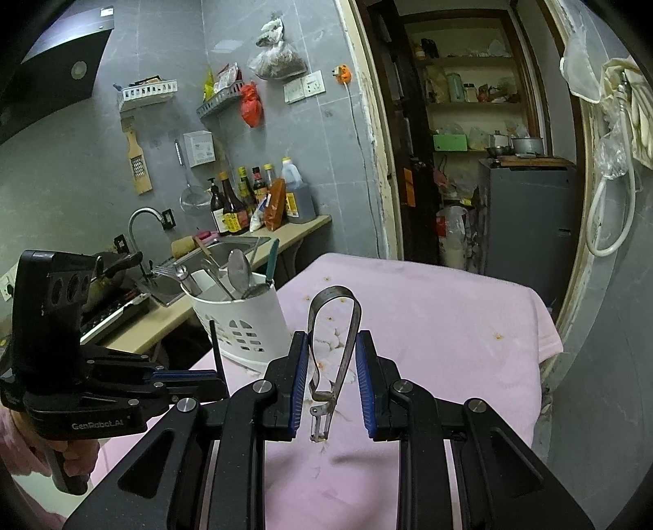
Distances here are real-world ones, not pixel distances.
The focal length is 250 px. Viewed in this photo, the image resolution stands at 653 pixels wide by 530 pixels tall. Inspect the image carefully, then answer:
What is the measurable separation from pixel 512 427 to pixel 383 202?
29.24 inches

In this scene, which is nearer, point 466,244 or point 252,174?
point 252,174

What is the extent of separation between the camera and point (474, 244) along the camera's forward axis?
4.930 feet

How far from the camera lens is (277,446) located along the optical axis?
0.224m

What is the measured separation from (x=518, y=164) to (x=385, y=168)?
61.7 centimetres

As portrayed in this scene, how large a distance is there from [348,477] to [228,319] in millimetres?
224

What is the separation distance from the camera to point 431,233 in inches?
58.75

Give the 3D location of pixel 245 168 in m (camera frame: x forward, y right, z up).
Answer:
(1.025, -0.375, 0.488)

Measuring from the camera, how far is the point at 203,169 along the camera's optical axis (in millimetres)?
958

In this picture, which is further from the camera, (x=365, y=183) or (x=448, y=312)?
(x=365, y=183)

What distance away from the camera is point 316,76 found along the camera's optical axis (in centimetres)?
64.3

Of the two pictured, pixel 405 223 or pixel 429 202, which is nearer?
pixel 405 223

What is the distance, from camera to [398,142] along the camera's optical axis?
77.1cm

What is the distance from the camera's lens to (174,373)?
5.69 inches

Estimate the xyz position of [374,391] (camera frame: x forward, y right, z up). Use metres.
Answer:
(0.079, 0.016, -0.040)

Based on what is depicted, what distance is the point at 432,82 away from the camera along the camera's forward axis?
4.348 feet

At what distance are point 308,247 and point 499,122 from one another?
5.576 ft

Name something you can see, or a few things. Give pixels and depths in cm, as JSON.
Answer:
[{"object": "metal peeler", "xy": [335, 326], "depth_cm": 38.4}]
